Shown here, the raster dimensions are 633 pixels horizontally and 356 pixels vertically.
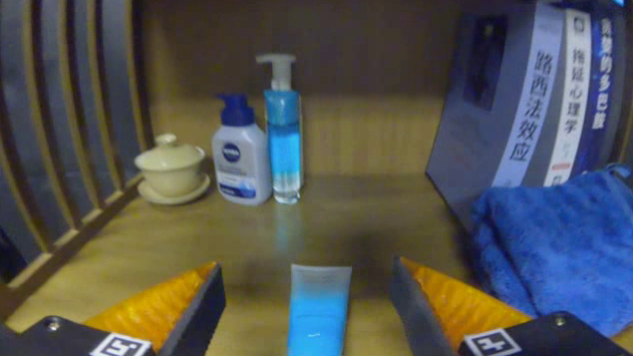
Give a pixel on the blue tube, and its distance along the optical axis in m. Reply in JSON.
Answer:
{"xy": [317, 321], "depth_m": 0.180}

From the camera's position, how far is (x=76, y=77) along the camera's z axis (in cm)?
24.4

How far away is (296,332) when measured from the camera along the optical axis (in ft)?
0.56

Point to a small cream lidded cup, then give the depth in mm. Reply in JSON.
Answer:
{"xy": [171, 164], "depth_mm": 334}

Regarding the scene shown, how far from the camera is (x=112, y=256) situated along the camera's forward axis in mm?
261

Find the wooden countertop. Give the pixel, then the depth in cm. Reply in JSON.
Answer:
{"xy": [265, 241], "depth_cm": 30.5}

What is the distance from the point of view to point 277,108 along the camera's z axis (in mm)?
323

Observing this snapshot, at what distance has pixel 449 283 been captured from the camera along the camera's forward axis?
0.408 ft

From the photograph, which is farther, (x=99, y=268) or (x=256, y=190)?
(x=256, y=190)

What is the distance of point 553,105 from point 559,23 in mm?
87

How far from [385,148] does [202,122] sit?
0.815ft

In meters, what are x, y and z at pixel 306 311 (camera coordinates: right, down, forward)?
(-0.006, 0.097, 0.190)

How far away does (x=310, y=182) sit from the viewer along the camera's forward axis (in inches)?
16.87

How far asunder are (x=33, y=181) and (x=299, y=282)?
50.0cm

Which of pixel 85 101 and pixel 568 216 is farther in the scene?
pixel 85 101

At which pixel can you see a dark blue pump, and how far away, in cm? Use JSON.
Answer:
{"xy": [241, 153], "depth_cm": 33.2}

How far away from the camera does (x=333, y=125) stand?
41.6 centimetres

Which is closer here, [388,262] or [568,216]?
[568,216]

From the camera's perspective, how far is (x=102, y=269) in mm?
241

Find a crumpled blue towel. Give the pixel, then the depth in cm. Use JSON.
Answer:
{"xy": [573, 251], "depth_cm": 16.8}

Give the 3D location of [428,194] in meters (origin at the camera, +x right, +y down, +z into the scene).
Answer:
(0.138, 0.026, 0.389)

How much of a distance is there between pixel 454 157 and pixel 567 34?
0.685ft
